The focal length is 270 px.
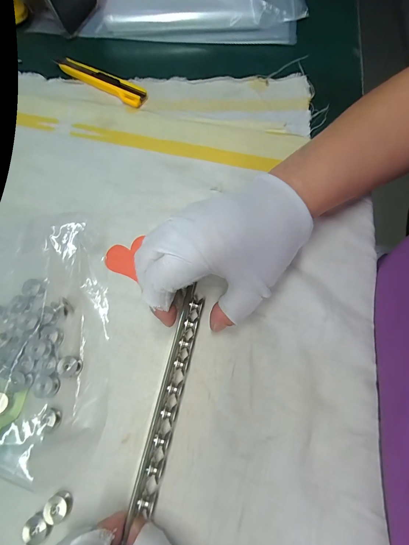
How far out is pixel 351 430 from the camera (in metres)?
0.187

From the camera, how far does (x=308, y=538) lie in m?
0.168

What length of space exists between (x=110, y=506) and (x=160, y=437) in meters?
0.052

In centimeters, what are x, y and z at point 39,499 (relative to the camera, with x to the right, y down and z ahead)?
(-10.9, 15.0, 18.1)

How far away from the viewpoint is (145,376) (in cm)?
20.5

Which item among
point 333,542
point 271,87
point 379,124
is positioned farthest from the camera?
point 271,87

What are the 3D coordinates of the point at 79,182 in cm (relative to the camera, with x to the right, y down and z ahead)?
(-12.2, -8.8, 26.7)

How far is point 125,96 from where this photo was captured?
0.978ft

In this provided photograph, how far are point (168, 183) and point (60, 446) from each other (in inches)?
9.05

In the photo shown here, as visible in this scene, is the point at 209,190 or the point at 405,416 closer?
the point at 405,416

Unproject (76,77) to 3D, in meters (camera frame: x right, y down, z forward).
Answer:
(-0.148, -0.225, 0.316)

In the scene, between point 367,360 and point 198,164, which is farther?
point 198,164

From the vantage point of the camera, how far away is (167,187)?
0.857 feet

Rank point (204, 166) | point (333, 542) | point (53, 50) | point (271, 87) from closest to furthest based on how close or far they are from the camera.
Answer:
1. point (333, 542)
2. point (204, 166)
3. point (271, 87)
4. point (53, 50)

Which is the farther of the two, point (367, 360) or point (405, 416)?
point (367, 360)

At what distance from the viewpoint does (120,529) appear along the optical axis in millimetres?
155

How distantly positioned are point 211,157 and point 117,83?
142 mm

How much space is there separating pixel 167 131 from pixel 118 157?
5.8cm

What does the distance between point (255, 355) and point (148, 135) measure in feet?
0.788

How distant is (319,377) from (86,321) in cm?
18.4

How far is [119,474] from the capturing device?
18.4cm

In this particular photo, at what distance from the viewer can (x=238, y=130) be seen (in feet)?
0.936

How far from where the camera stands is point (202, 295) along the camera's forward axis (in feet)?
0.743
